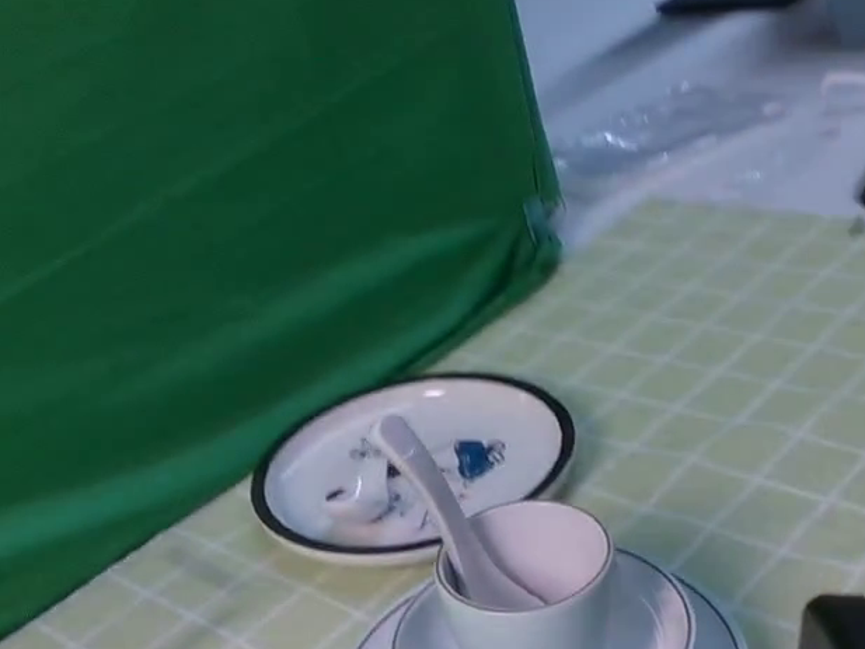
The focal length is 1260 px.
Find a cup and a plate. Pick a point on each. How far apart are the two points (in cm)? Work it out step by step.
Cup: pixel (536, 648), depth ≈ 49.3 cm
Plate: pixel (499, 431), depth ≈ 76.1 cm
Gap in the image plane ≈ 6.8 cm
Depth gap = 76.1 − 49.3 = 26.8 cm
Total distance = √(gap in the image plane² + depth gap²) = √(6.8² + 26.8²) = 27.6 cm
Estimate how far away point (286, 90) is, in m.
0.768
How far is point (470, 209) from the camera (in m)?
0.903
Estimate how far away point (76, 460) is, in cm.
71.5
